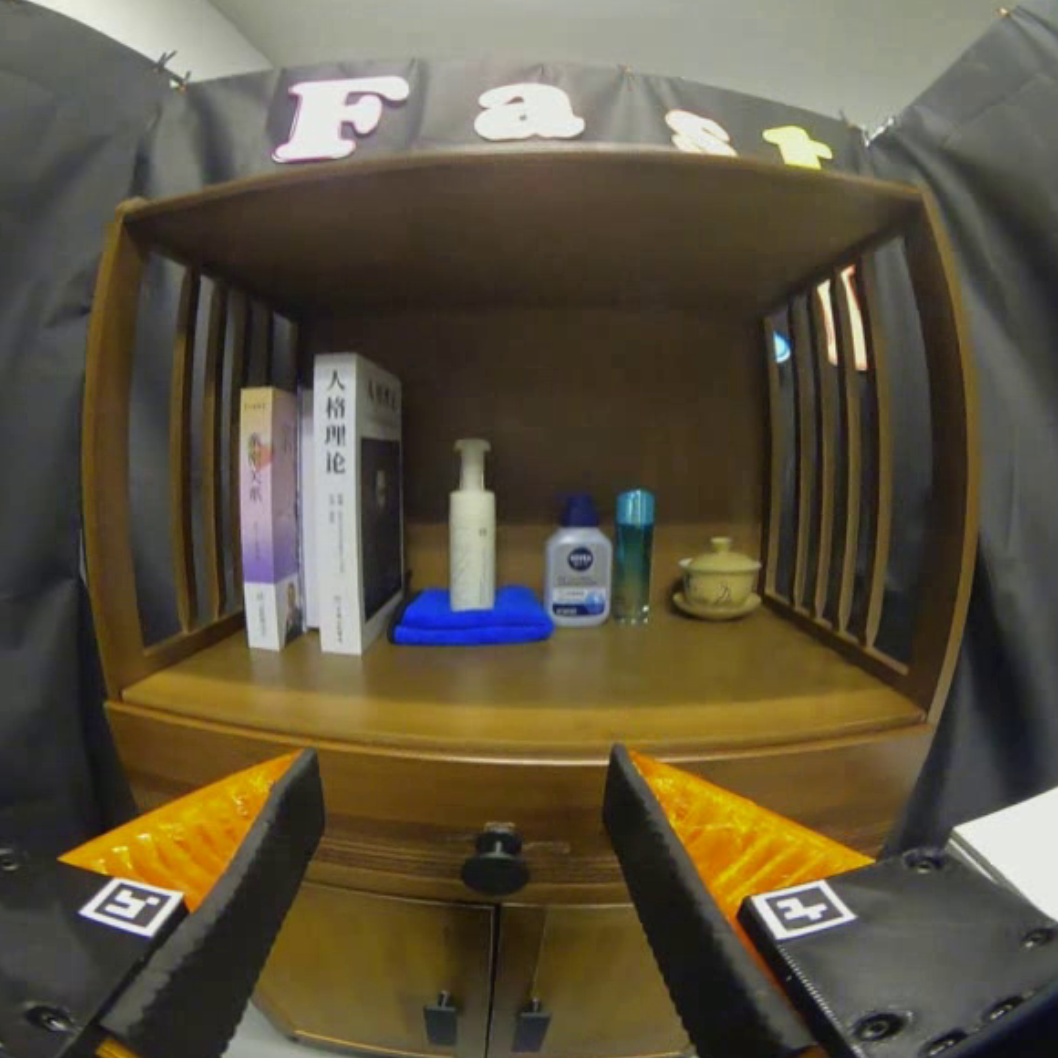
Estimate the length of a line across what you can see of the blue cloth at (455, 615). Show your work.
Physical span ≈ 13.3 cm
Opposite edges: (398, 617), (545, 614)
Apparent span = √((545 − 398)² + (617 − 614)²) = 147 px
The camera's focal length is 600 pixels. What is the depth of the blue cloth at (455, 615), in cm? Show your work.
Depth = focal length × physical span / apparent span = 600 × 13.3 / 147 = 54.3 cm
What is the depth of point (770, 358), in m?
0.596
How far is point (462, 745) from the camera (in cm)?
32.1
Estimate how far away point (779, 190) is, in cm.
29.7
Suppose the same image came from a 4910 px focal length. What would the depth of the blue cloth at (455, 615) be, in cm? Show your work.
Depth = focal length × physical span / apparent span = 4910 × 13.3 / 147 = 444.2 cm
